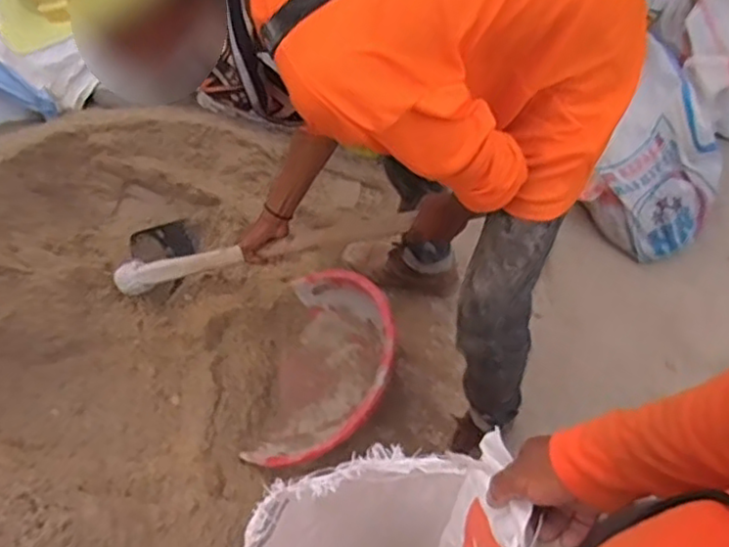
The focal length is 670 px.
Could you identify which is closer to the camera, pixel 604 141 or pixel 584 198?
pixel 604 141

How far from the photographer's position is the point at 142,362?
147.0 cm

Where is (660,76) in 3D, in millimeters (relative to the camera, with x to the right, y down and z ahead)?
(738, -490, 1628)

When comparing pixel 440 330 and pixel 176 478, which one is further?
pixel 440 330

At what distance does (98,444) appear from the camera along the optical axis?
133.1cm

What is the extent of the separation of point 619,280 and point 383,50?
110.9 cm

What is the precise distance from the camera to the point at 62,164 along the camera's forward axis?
159.2 centimetres

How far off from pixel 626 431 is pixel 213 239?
1.268 meters

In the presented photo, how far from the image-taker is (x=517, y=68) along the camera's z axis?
822 mm

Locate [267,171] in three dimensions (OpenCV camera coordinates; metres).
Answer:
(-0.247, -0.261, 1.743)

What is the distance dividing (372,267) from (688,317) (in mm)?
764

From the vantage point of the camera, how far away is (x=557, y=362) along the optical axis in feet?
4.926

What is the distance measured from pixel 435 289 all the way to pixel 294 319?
34.3 cm

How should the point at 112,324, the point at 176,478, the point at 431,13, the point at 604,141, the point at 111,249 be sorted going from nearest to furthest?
1. the point at 431,13
2. the point at 604,141
3. the point at 176,478
4. the point at 112,324
5. the point at 111,249

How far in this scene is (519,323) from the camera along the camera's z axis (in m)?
1.021

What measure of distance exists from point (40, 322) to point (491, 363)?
2.962 ft

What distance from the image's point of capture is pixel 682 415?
48.1 centimetres

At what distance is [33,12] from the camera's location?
66.5 centimetres

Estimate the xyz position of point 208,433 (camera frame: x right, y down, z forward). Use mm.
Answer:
(-318, 329, 1404)

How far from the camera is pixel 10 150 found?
1.546m

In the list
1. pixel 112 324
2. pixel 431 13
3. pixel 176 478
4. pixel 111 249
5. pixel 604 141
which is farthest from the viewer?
pixel 111 249

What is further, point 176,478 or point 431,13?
point 176,478

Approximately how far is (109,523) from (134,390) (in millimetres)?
311
